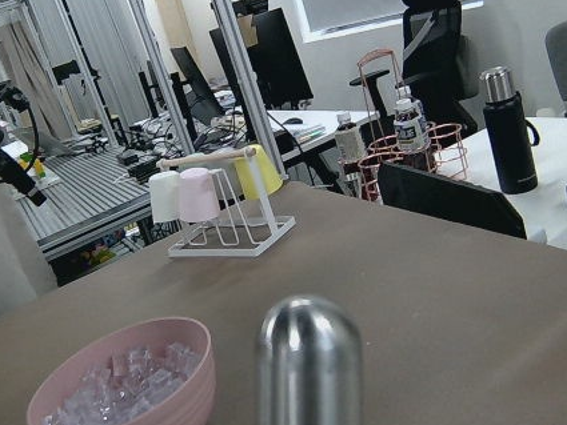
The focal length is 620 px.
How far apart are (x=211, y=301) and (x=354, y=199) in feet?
1.21

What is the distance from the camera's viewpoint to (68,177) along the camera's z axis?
8.437 feet

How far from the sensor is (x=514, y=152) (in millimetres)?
1210

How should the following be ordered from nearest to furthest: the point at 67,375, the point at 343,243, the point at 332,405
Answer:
the point at 332,405 → the point at 67,375 → the point at 343,243

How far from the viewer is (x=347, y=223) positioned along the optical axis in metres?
1.08

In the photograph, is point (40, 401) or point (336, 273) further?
point (336, 273)

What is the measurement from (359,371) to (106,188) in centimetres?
213.3

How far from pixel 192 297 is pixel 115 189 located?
1.18 m

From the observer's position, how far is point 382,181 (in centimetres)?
120.6

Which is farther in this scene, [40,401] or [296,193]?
[296,193]

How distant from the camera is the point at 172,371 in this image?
0.70 m

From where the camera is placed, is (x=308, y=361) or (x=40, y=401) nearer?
(x=308, y=361)

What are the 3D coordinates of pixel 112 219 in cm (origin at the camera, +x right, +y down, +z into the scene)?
(-51.1, 2.0, 182.7)

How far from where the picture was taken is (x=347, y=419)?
0.11 m

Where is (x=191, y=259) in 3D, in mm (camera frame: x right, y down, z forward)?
(-174, 88, 1160)

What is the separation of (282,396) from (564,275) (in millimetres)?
704

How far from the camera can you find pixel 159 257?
121.5 centimetres

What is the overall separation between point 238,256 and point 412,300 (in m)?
0.39

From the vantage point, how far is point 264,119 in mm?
1362

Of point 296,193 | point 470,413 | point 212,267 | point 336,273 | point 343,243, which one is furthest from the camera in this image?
point 296,193

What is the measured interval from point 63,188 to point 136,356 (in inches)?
72.21

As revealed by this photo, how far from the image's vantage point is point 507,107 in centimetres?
117.3

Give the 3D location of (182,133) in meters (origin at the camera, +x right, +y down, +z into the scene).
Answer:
(-0.343, -0.267, 2.063)
